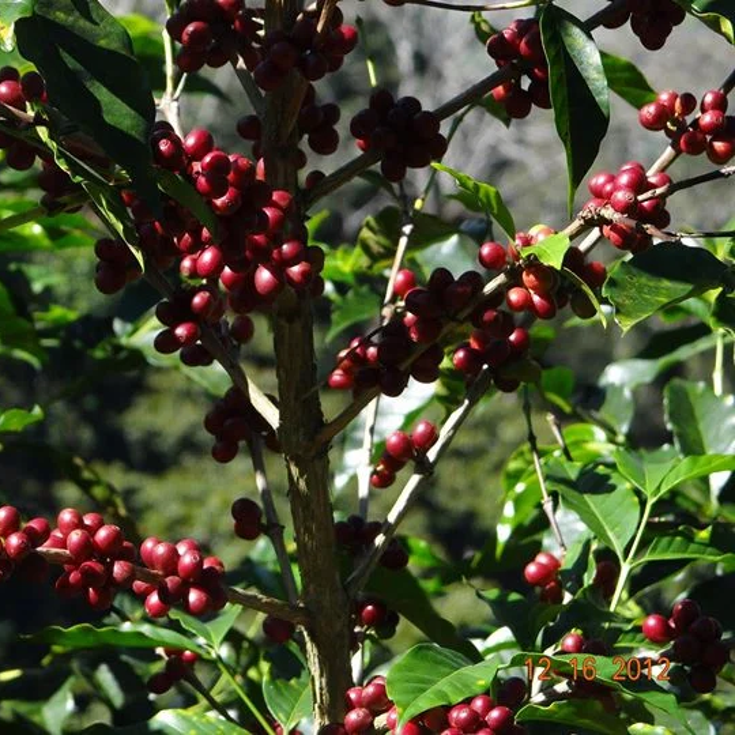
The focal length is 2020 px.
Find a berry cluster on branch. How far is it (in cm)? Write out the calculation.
Position in the image: (530, 60)
Edge pixels: (516, 21), (526, 116)
Size in the image = √((526 − 516)² + (116 − 21)²) = 96 px
True size ≈ 5.5 cm
Distance = focal length × true size ÷ size in the image = 2020 × 5.5 ÷ 96 = 115.7 cm
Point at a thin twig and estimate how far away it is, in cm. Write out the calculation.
Position in the image: (417, 482)
Edge pixels: (349, 594), (487, 368)
Size in the image = √((487 − 349)² + (594 − 368)²) = 265 px
True size ≈ 16.0 cm
Distance = focal length × true size ÷ size in the image = 2020 × 16.0 ÷ 265 = 122.0 cm
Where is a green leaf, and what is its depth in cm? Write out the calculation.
Position in the image: (576, 91)
Edge pixels: (562, 10), (570, 211)
Size in the image = √((570 − 562)² + (211 − 10)²) = 201 px
True size ≈ 10.7 cm
Distance = focal length × true size ÷ size in the image = 2020 × 10.7 ÷ 201 = 107.5 cm
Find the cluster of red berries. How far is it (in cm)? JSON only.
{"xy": [0, 558], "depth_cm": 108.7}
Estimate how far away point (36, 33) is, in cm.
103.4
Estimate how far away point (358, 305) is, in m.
1.608
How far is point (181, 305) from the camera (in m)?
1.176
